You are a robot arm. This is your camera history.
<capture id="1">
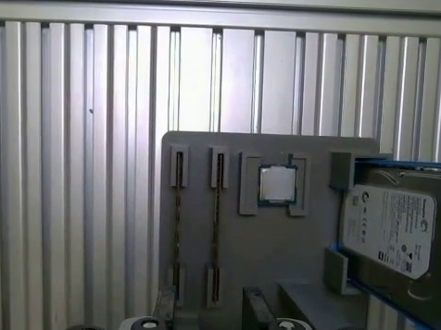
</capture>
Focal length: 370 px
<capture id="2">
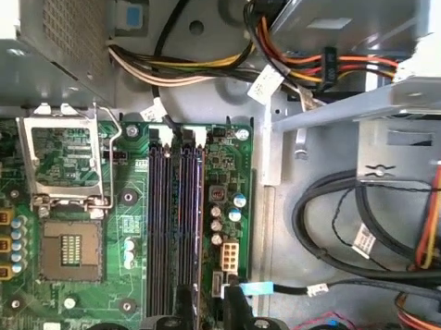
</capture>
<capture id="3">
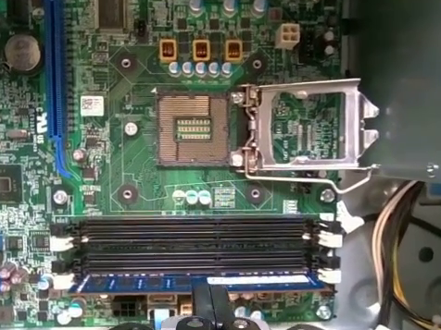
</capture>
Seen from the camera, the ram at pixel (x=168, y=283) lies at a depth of 20 centimeters.
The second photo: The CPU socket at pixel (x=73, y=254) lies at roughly 24 centimeters from the camera.
